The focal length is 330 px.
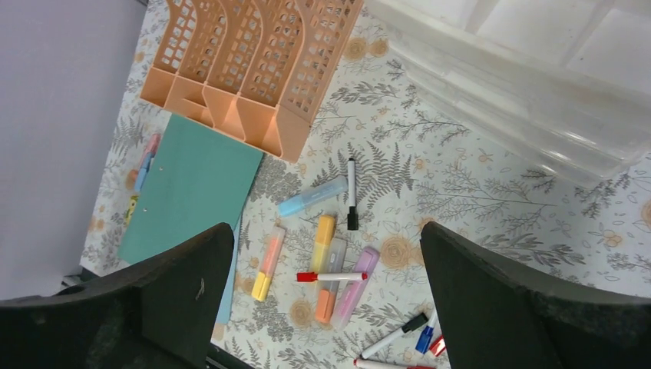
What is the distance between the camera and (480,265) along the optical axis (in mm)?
91

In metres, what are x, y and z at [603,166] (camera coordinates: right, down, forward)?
(0.229, -0.018, 0.274)

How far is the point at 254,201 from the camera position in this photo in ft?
1.853

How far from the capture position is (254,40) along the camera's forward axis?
592 mm

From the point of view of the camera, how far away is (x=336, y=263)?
0.465m

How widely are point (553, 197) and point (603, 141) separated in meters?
0.165

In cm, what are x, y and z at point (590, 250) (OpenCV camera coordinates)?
(27.8, 6.6, 34.9)

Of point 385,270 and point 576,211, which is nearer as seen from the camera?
point 576,211

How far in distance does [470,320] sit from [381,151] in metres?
0.387

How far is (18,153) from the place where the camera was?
2.253 feet

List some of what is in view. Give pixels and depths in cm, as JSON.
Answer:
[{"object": "highlighters", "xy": [322, 234], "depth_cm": 47.6}]

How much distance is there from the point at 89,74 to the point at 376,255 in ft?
2.599

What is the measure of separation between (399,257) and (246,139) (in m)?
0.301

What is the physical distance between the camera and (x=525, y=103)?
24.7 cm

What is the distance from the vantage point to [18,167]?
2.271 ft

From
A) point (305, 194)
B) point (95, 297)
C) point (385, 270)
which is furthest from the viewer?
point (305, 194)

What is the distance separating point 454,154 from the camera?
1.399ft

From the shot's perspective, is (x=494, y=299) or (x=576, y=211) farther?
(x=576, y=211)
